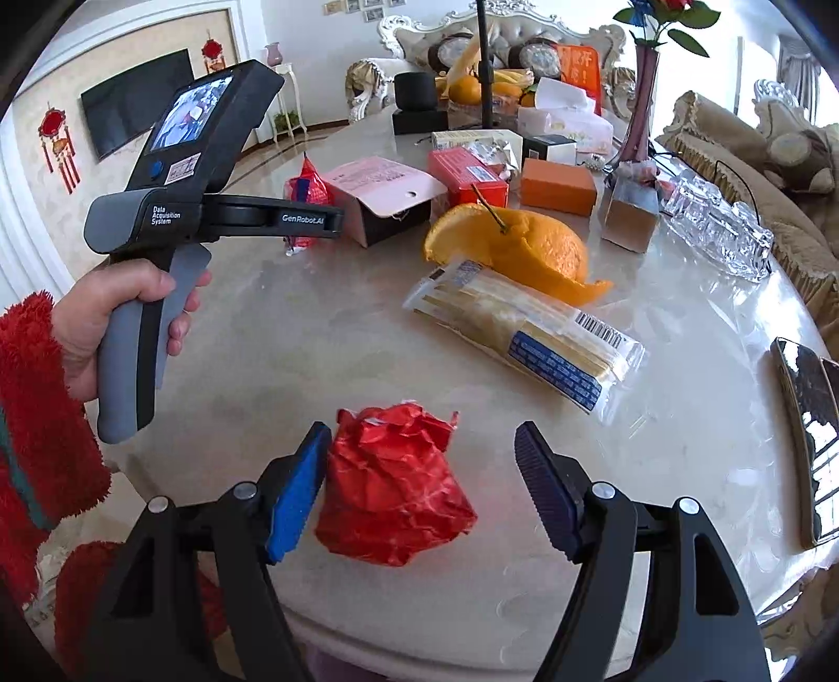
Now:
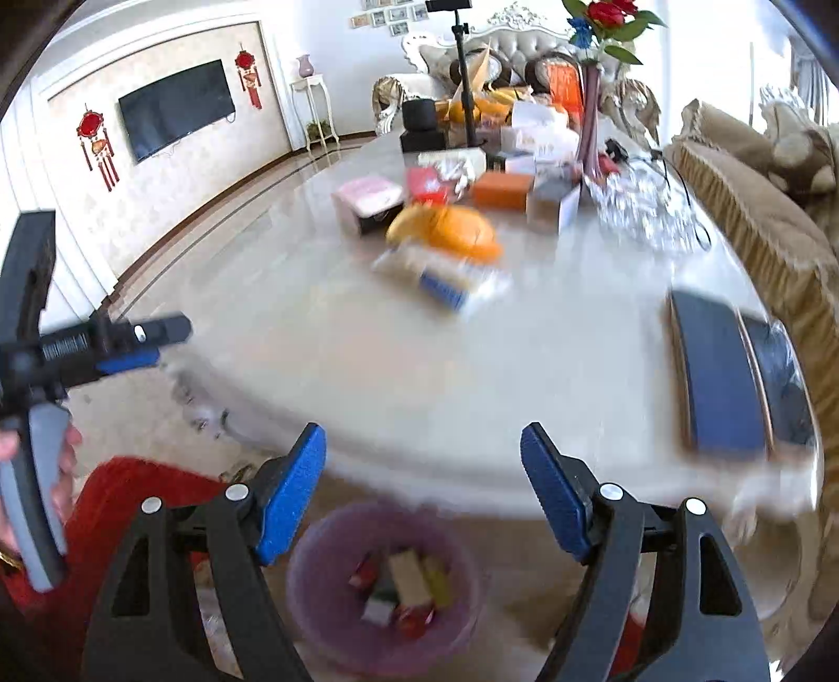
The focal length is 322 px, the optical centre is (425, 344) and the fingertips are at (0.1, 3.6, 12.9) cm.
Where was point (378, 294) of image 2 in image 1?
[428, 355]
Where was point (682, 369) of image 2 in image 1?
[802, 439]
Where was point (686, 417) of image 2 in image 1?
[808, 502]
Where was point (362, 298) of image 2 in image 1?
[402, 362]
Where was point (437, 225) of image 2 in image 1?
[524, 239]
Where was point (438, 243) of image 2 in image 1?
[518, 268]
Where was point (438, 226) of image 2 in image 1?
[526, 241]
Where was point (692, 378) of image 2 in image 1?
[809, 453]
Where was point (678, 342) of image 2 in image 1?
[795, 404]
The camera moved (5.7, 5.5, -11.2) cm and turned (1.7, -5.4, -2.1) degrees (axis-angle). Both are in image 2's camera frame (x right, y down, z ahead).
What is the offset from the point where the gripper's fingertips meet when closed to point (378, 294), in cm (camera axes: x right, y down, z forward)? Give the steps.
Same point in image 1: (428, 355)
Lens distortion: small
With the camera's turn undone = (428, 355) rotated by (-1.7, 5.4, 2.1) degrees = (458, 365)
Shift in x = 458 - 378 = 80 px
Pixels from centre = 458 - 425 = 33 px
Depth = (focal length × move right - pixels from centre × move ahead) / shift = (322 × 5.7 - 33 × (-11.2)) / 80 = (1835.4 - (-369.6)) / 80 = 2205 / 80 = 27.6 cm
Right of the camera = (x - centre x) × depth / focal length = (378 - 425) × 27.6 / 322 = -4.0 cm
Down from the camera = (y - centre y) × depth / focal length = (294 - 344) × 27.6 / 322 = -4.3 cm
Offset = (right, down, depth) - fingertips = (-4.0, -4.3, 27.6) - (0.1, 3.6, 12.9) = (-4.1, -7.9, 14.7) cm
Would closing now pinch that exact spot? no
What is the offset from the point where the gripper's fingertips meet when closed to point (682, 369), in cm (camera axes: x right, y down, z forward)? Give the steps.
Same point in image 1: (802, 439)
Lens distortion: too large to triangulate
Depth by eye ≈ 16.9 cm
Right of the camera ≈ 17.7 cm
Down from the camera ≈ 1.8 cm
Offset = (right, down, depth) - fingertips = (17.7, 1.8, 16.9) - (0.1, 3.6, 12.9) = (17.6, -1.8, 4.0) cm
Would closing now pinch that exact spot? no
